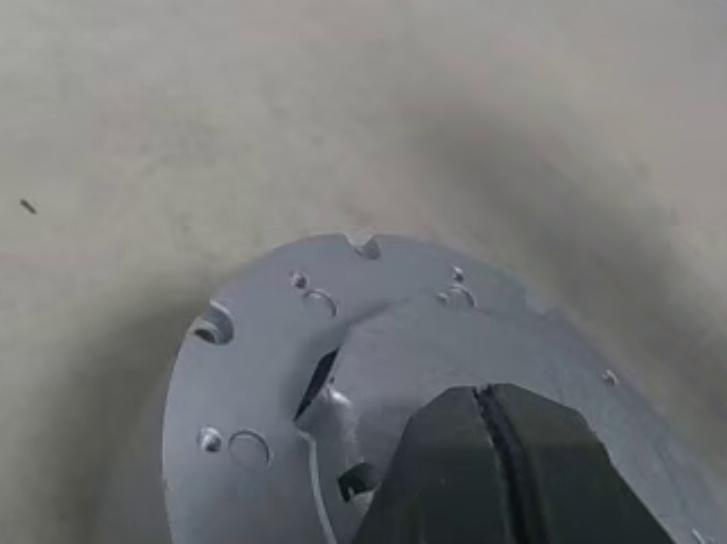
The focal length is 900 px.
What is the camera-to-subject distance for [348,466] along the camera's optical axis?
10.6 cm

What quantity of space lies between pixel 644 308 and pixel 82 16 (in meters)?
0.161

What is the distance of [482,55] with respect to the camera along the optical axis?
290 mm

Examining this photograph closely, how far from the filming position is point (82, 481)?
0.128 m

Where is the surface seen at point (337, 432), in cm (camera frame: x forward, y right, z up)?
(10.8, -0.3, -2.0)

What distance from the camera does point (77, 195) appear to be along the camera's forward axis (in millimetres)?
163

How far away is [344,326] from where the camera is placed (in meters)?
0.126

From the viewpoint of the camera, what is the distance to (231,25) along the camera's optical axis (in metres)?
0.225

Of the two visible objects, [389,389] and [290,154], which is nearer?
[389,389]

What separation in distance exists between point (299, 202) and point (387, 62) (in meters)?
0.076

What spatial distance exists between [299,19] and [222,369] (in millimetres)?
155

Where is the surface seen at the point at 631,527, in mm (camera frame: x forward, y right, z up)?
(66, 21, -20)

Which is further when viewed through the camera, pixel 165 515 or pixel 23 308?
pixel 23 308

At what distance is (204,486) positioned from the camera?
9.7cm

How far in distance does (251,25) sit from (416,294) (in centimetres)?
11.7

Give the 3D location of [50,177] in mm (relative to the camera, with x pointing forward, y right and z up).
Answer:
(163, -56, 17)

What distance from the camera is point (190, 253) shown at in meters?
0.168

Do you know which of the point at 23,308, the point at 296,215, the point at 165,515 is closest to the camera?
the point at 165,515

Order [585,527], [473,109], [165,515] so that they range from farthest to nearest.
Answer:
[473,109] → [165,515] → [585,527]

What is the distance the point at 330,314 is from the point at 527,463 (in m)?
0.058

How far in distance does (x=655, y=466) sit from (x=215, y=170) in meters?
0.105

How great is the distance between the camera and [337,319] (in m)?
0.126
